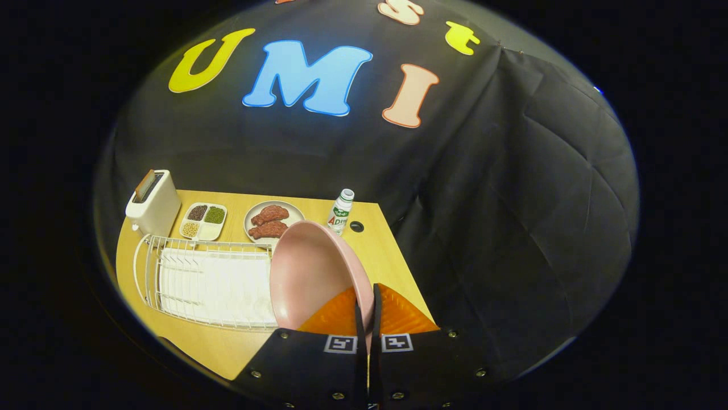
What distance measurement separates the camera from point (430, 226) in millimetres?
882

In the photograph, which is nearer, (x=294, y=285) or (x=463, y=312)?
(x=294, y=285)

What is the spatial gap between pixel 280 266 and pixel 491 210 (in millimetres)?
723

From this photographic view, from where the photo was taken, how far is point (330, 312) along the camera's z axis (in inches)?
3.70

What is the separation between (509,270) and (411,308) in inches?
26.32

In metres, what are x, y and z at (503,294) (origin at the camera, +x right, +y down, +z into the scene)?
(0.514, 0.357, 0.505)

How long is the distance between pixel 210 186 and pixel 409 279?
2.727 feet

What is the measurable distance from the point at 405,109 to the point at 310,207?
543mm

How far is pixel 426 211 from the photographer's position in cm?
90.9

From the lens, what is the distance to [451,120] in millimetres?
630

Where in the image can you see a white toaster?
(152, 204)

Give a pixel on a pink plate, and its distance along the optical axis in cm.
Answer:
(309, 273), 20.2 cm

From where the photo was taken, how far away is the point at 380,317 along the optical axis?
89 millimetres

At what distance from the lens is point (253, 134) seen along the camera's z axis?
461 millimetres

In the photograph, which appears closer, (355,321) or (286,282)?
(355,321)

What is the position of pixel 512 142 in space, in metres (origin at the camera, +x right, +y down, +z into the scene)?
(0.571, -0.320, 0.523)

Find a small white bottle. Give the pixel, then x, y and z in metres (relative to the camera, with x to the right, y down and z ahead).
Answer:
[340, 211], at (-0.077, -0.003, 0.510)

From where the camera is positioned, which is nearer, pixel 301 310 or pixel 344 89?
pixel 301 310

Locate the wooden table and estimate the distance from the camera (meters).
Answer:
(387, 257), 0.612 meters

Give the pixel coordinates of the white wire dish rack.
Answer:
[205, 282]

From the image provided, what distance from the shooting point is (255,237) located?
466mm

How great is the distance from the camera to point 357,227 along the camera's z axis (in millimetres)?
680
